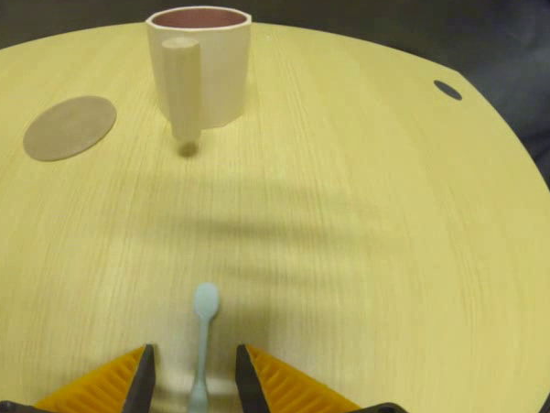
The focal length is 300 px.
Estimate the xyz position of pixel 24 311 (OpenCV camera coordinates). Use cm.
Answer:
(-14.4, 6.8, 12.1)

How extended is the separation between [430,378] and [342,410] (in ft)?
0.37

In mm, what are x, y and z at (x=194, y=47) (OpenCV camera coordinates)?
(-40, -110, 155)

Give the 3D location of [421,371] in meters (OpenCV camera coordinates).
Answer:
(0.104, 0.110, 0.150)

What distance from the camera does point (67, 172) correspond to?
18.6 cm

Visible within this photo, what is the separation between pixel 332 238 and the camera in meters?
0.19

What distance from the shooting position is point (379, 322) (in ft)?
0.54

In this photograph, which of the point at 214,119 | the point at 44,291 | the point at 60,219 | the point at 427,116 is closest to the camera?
the point at 44,291

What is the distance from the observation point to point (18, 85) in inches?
9.93

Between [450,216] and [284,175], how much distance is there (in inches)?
5.95

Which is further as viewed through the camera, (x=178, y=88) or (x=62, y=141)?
(x=62, y=141)

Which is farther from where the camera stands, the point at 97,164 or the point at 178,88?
the point at 97,164

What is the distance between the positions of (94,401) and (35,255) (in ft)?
0.41

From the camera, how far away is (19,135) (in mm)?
201

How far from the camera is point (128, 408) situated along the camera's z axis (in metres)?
0.07

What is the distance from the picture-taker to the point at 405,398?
13.8cm

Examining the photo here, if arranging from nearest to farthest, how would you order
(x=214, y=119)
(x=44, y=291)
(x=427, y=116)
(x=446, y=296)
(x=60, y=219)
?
(x=44, y=291), (x=60, y=219), (x=446, y=296), (x=214, y=119), (x=427, y=116)

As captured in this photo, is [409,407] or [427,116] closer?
[409,407]

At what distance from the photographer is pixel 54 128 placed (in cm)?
21.3

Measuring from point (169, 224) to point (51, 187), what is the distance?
0.10 m

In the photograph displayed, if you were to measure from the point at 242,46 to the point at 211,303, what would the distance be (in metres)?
0.20

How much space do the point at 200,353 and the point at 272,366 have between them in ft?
0.14

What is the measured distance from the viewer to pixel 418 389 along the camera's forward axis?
5.62 inches
